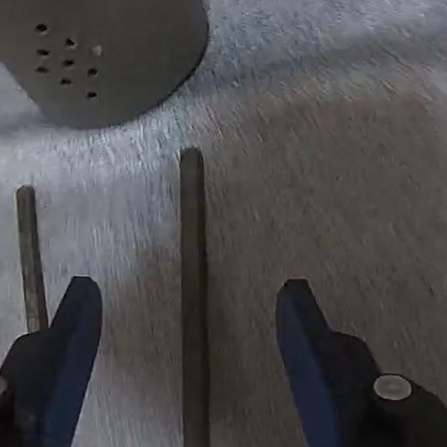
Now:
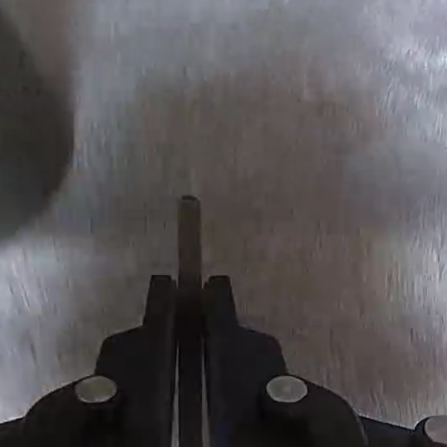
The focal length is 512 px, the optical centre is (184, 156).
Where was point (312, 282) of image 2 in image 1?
[437, 106]
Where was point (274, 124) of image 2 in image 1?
out of view
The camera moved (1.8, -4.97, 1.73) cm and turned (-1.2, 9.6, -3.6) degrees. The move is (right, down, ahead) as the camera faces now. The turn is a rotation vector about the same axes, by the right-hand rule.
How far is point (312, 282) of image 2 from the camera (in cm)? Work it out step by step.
Match in image 1: (437, 106)
Lens distortion: too large to triangulate
Depth ≈ 13.7 cm
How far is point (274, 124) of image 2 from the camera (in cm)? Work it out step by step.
Match in image 1: out of view, so can't triangulate
Depth ≈ 15.9 cm
